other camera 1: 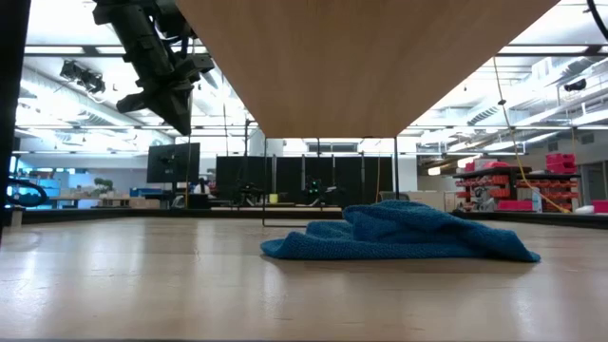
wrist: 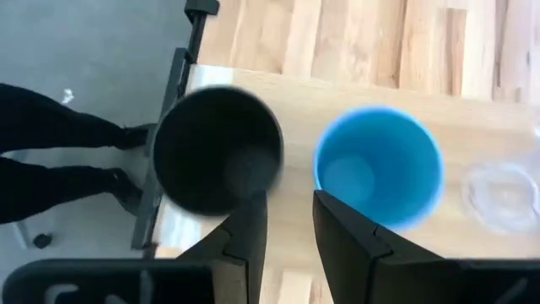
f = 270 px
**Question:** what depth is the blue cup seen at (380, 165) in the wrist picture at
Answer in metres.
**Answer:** 0.247 m

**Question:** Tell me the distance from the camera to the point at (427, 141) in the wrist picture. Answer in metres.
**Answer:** 0.171 m

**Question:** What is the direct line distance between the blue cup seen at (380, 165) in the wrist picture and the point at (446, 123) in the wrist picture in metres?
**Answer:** 0.090 m

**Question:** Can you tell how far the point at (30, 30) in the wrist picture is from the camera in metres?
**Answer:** 1.465 m

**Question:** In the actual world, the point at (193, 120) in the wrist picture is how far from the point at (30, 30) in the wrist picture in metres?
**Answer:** 1.883 m

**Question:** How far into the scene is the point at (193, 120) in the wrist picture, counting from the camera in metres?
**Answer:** 0.191 m

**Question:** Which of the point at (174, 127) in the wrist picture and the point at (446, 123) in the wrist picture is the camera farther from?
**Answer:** The point at (446, 123) in the wrist picture

